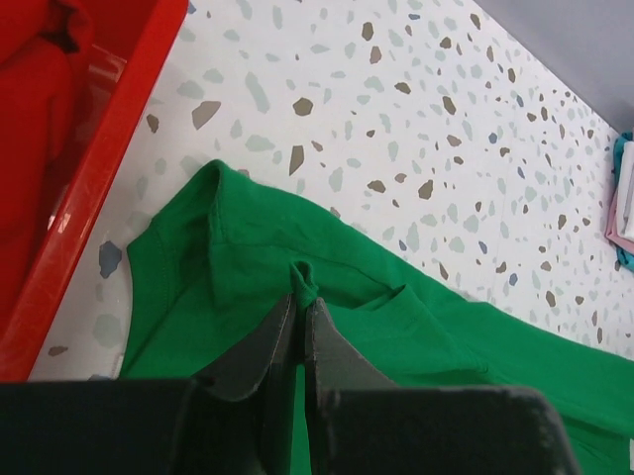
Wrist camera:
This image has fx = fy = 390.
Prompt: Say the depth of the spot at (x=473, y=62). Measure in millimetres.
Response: 425 millimetres

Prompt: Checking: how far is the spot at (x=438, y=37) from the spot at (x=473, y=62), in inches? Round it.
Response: 2 inches

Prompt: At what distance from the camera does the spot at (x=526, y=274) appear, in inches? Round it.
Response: 17 inches

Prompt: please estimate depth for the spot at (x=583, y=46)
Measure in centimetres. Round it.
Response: 49 centimetres

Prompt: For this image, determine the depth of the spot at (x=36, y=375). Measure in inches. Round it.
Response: 8 inches

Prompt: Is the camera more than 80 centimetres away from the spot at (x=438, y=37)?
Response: No

